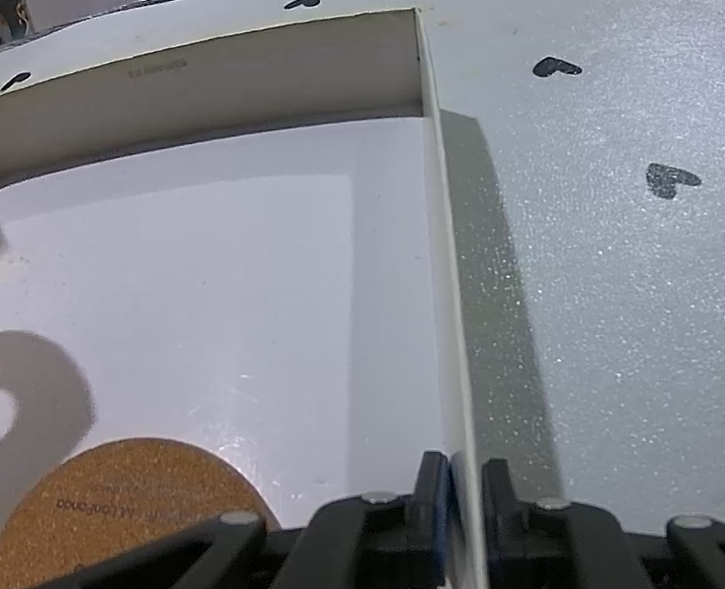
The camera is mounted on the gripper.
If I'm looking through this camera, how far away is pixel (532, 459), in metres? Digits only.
0.175
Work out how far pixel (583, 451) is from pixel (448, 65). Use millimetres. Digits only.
255
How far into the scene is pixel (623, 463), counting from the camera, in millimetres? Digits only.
168
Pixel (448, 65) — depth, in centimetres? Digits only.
35.6
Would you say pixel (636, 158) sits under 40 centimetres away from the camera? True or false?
true
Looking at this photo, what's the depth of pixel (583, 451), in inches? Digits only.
6.8
